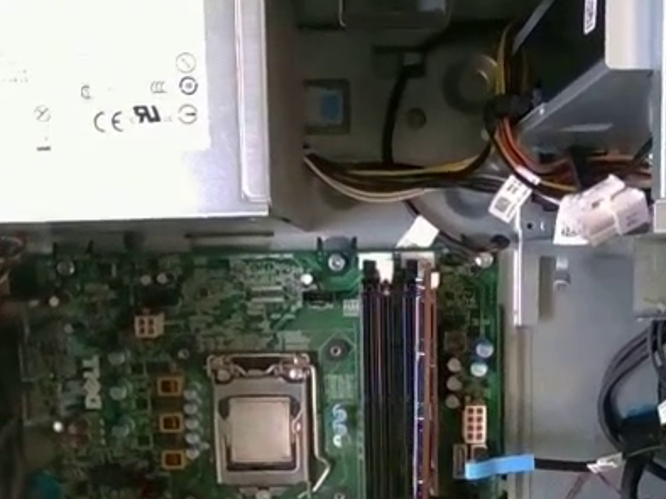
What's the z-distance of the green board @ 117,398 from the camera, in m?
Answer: ~0.325 metres
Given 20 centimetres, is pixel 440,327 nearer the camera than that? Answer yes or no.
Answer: No
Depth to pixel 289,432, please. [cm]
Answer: ~32.4 centimetres
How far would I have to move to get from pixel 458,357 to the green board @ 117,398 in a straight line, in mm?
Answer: ~168 millimetres
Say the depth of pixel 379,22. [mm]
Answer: ~188 millimetres
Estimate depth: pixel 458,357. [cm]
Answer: ~32.3 centimetres
